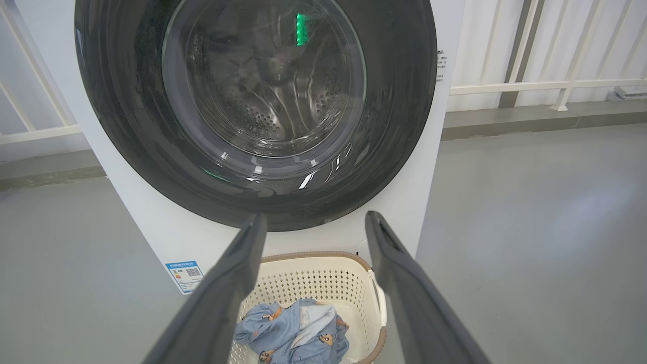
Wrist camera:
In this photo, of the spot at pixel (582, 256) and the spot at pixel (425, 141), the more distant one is the spot at pixel (582, 256).
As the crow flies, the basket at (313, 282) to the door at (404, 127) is 15.0 in.
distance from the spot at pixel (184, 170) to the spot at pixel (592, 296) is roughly 34.8 in
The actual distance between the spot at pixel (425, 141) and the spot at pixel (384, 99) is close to 5.1 in.
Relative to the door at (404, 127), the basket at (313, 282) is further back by 6.7 in.
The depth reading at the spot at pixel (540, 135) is 49.7 in.
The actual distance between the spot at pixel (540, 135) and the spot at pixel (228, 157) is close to 60.7 in.
